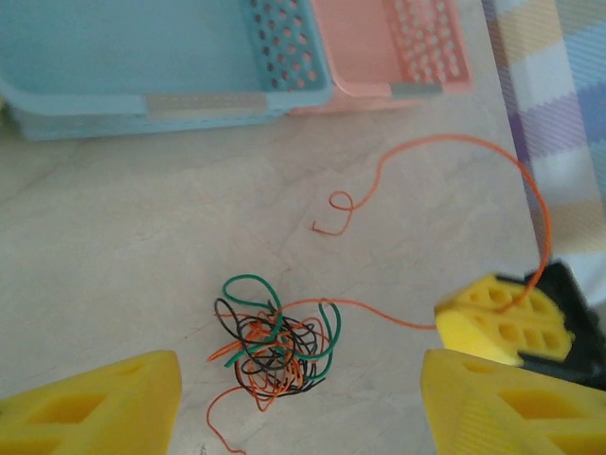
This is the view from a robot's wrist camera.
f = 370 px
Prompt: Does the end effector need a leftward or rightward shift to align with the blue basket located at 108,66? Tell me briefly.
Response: Left for the blue basket located at 108,66.

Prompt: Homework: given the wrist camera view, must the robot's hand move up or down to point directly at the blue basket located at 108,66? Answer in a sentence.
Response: Move the hand up.

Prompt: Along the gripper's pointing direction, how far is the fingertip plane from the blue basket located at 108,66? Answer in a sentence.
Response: The blue basket located at 108,66 is 228 mm ahead.

